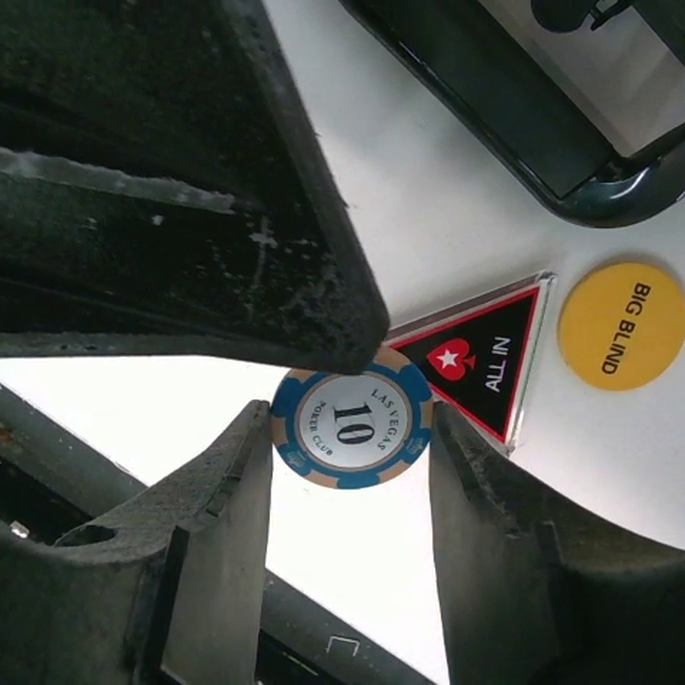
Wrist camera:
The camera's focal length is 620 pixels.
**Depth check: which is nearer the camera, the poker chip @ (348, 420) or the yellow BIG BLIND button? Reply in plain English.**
Of the poker chip @ (348, 420) and the yellow BIG BLIND button, the shallower in depth is the poker chip.

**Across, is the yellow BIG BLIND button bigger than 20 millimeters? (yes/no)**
Yes

